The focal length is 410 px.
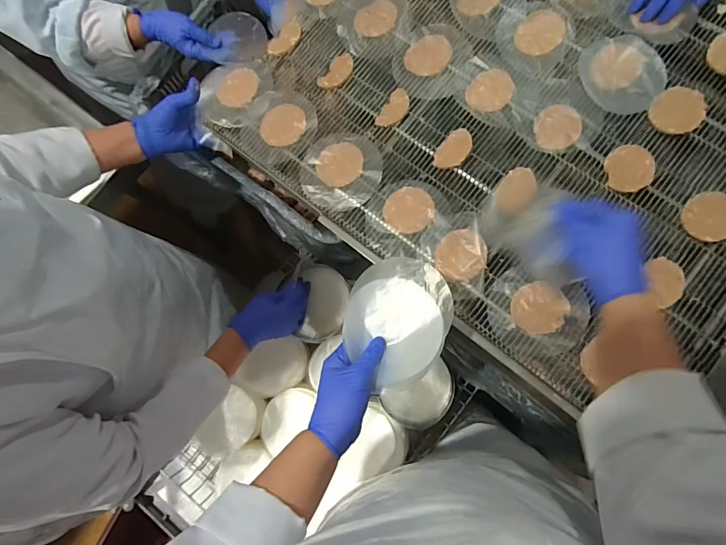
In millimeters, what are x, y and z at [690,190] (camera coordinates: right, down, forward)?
(441, -110, 557)

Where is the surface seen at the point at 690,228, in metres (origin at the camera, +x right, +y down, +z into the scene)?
(0.431, -0.058, 0.544)

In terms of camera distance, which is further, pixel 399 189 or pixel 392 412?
pixel 392 412

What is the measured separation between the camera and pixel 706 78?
1.948ft

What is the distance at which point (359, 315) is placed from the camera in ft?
1.601

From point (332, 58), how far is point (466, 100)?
0.225m

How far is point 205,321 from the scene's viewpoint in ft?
2.553

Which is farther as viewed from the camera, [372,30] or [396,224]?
[372,30]

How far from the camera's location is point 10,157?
23.78 inches

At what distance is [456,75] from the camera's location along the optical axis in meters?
0.630

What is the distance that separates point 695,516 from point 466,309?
310 mm

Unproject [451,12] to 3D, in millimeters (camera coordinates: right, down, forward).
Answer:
(138, -407, 647)

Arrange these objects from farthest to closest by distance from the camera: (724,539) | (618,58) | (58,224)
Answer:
(618,58), (58,224), (724,539)

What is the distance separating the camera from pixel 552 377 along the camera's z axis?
21.18 inches

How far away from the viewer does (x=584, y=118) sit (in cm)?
58.9

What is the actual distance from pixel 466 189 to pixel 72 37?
70.9 cm

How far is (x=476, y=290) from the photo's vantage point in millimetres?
566

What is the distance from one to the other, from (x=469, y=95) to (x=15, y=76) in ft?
2.989

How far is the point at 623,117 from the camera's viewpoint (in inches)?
23.02

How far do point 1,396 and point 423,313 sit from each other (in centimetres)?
42.4

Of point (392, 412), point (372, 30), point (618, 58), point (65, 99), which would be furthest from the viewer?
point (65, 99)

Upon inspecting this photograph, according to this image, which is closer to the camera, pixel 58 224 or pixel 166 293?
pixel 58 224

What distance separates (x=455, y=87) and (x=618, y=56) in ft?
0.766
